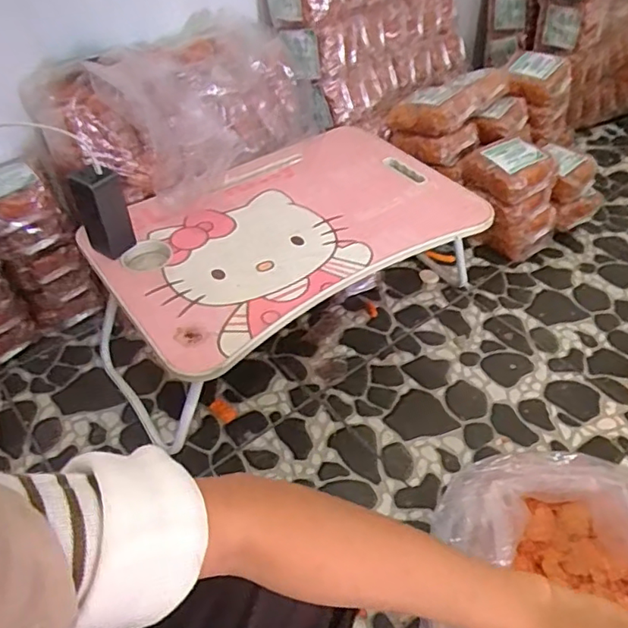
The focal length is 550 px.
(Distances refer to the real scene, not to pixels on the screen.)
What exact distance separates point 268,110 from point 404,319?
44.7 cm

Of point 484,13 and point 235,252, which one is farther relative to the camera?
point 484,13

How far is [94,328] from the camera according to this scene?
0.98m

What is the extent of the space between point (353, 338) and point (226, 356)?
1.230 feet

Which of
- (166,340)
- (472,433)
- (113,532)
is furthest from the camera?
(472,433)

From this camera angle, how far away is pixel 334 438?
2.844 ft

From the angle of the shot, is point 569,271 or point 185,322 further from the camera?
point 569,271

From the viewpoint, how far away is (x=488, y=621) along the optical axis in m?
0.34

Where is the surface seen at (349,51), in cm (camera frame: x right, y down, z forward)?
(6.6, -48.7, 102.3)

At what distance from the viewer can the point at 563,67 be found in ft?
3.75

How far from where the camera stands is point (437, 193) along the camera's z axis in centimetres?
92.1

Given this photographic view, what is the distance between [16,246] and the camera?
32.03 inches

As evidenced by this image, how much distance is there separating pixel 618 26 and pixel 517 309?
2.613 feet

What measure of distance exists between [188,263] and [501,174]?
0.62 m

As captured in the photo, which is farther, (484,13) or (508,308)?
(484,13)

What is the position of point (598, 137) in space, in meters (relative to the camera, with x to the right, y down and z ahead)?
(0.764, -0.475, 1.482)

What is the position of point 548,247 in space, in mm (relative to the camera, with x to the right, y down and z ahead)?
(501, -142, 1176)

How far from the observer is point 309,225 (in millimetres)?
855

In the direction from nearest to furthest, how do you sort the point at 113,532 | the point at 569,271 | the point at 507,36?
the point at 113,532
the point at 569,271
the point at 507,36

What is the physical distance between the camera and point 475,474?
0.61 metres

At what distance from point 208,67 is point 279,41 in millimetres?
182

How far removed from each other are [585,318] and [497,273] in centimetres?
18.6

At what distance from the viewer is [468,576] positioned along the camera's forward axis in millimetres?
349
